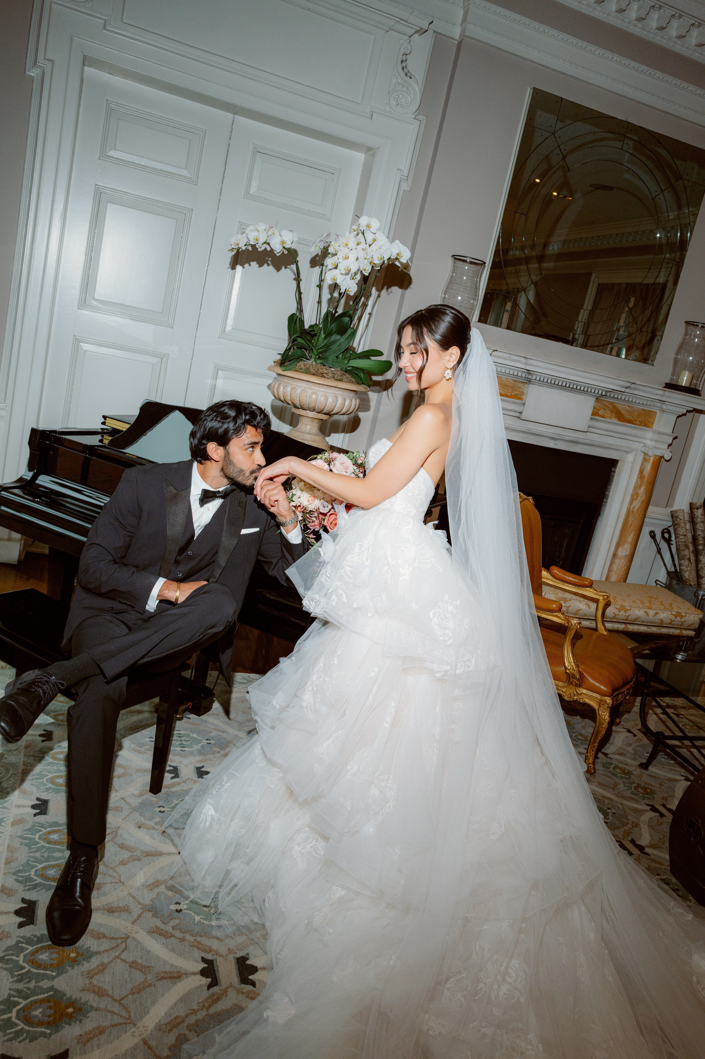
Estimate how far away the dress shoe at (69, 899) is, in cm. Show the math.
Opposite edges: (91, 846), (57, 945)
True size parallel to the image plane ~ 26.8 cm
Size in the image = sqrt((91 - 57)**2 + (945 - 846)**2) = 105 px
Focal length ~ 820 px
Distance from the camera = focal length * true size / size in the image = 820 * 26.8 / 105 = 209.3 cm
